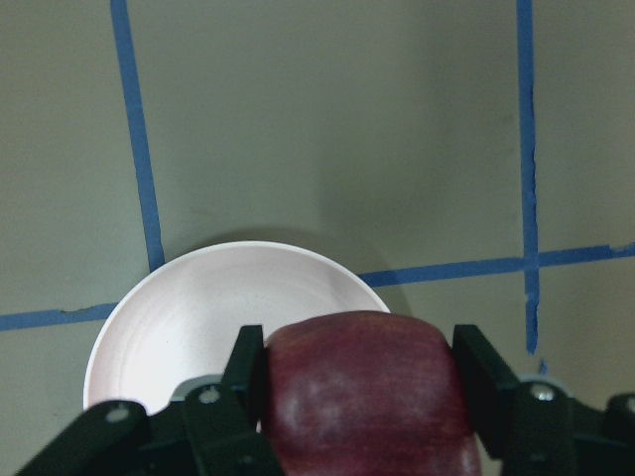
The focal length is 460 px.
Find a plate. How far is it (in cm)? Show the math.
Location: (171, 332)
Edge pixels: (86, 370), (333, 261)
Size in pixels = sqrt((333 - 86)^2 + (370 - 261)^2) = 270 px
Physical size ≈ 15.5 cm
Depth = focal length * physical size / size in pixels = 460 * 15.5 / 270 = 26.4 cm
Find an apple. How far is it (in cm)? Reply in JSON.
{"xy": [367, 402], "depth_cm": 13.4}
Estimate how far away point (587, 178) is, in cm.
29.9
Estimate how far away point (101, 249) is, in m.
0.285
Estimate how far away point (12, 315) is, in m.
0.287
